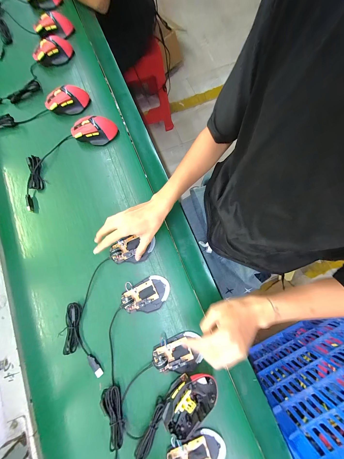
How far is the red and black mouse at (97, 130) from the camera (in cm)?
45.2
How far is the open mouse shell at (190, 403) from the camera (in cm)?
32.2
